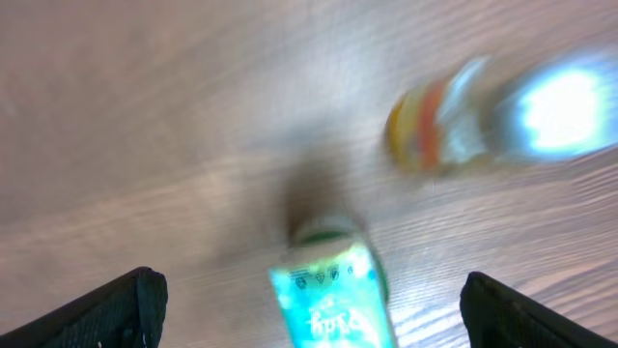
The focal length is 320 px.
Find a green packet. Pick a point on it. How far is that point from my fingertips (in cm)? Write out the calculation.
Where the fingertips would meet: pixel (306, 286), depth: about 9.5 cm
Green packet: pixel (329, 284), depth: about 16.3 cm
Forward = object depth - fingertip depth = 16.3 - 9.5 = 6.8 cm
Right of the fingertips: about 1.1 cm
Down from the fingertips: about 2.3 cm
Total distance = sqrt(forward^2 + right^2 + down^2) = sqrt(6.8^2 + 1.1^2 + 2.3^2) = 7.3 cm
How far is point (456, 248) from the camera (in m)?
0.269
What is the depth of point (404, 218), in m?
0.270
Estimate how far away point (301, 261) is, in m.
0.175
